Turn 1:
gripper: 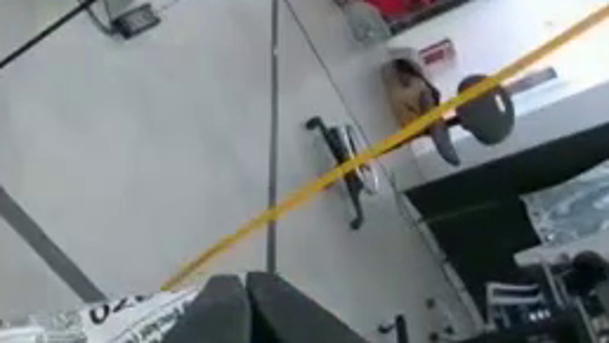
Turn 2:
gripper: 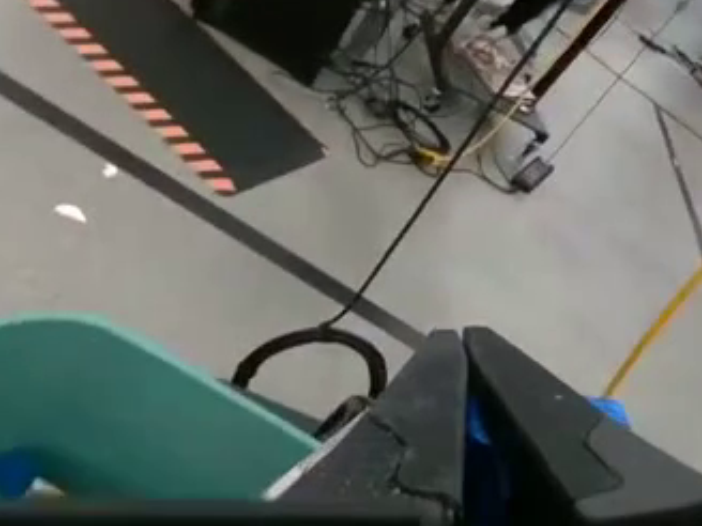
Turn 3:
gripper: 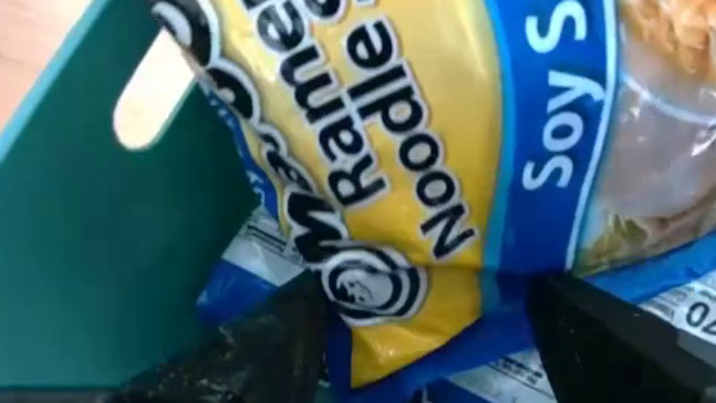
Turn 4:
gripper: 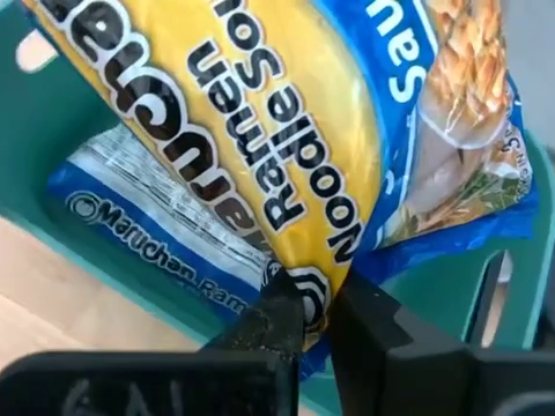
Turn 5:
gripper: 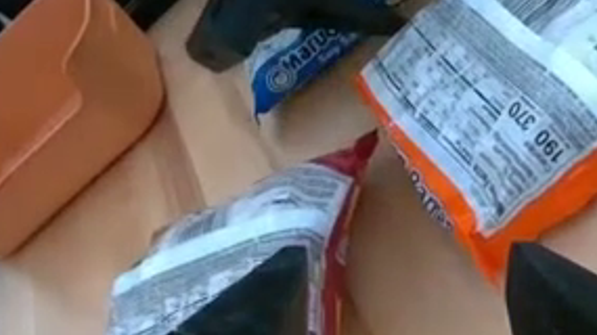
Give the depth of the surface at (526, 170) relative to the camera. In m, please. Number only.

0.22

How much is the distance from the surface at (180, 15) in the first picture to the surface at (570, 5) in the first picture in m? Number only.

3.10

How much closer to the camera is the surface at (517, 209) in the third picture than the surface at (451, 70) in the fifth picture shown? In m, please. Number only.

0.17

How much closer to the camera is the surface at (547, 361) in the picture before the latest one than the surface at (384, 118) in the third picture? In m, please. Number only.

0.04

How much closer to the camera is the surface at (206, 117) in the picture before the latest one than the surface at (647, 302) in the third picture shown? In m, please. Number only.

0.02

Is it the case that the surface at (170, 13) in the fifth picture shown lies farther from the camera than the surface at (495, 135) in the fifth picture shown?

yes

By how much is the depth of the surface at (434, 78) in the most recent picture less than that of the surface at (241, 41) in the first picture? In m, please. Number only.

3.50

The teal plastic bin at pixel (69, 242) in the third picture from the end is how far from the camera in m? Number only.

0.08

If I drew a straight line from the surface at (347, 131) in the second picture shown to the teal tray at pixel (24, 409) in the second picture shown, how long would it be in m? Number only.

2.05

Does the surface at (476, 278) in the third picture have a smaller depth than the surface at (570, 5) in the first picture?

yes

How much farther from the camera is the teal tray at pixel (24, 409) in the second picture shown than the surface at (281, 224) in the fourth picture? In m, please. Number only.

0.11

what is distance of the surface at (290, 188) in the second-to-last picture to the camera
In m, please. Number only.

0.08

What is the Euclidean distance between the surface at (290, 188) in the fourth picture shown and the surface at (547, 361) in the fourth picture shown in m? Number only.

0.06

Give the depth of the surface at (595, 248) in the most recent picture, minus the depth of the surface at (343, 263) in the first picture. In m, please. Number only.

-3.72

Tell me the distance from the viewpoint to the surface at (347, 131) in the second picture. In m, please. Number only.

2.19

